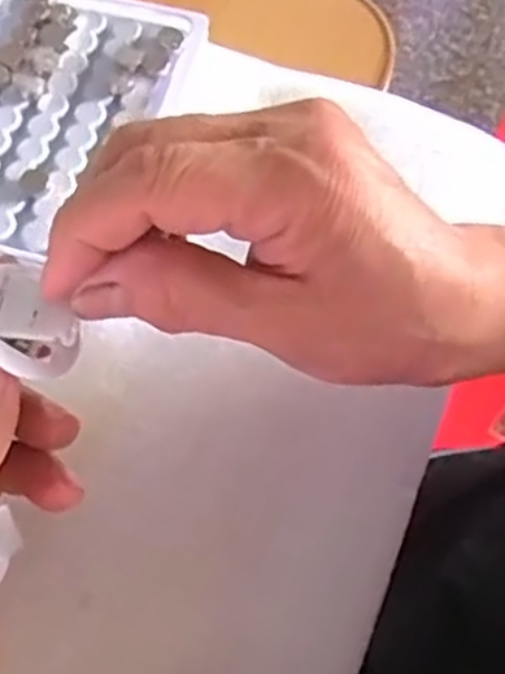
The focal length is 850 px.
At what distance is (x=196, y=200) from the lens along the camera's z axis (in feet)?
0.636

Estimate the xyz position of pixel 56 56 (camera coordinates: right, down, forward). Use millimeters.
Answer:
(-80, -114, 345)

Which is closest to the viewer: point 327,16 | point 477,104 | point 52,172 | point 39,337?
point 39,337

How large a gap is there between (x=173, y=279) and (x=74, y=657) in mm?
138

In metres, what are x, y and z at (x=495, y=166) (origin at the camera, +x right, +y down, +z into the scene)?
(0.106, -0.075, 0.370)

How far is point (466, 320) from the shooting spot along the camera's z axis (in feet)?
0.733

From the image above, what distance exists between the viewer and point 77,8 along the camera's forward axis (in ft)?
1.180

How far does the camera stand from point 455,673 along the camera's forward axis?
37.2 cm

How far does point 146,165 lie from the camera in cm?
19.3

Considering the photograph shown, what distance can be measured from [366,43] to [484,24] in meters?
1.069

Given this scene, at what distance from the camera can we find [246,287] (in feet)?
0.683

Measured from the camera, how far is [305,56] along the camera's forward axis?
1.466ft

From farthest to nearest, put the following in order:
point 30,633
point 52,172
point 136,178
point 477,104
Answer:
point 477,104
point 52,172
point 30,633
point 136,178

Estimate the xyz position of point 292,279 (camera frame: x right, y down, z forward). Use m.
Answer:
(0.010, -0.014, 0.209)

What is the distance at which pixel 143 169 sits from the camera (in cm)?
19.2

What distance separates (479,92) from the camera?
1.325m

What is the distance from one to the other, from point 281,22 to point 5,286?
0.909ft

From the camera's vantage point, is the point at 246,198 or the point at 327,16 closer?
the point at 246,198

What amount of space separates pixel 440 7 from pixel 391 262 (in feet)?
4.434

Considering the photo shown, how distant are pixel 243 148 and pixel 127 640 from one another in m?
0.168

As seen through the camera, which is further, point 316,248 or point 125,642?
point 125,642

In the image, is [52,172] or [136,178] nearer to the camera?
[136,178]
